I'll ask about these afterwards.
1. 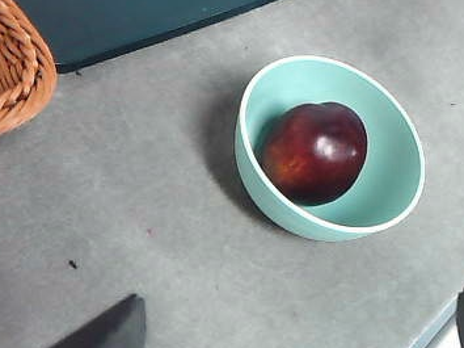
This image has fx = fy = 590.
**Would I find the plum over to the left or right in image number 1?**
right

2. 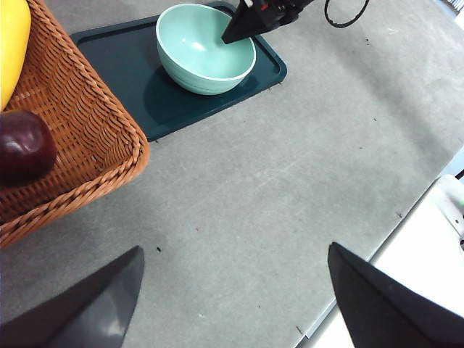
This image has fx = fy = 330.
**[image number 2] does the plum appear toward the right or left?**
left

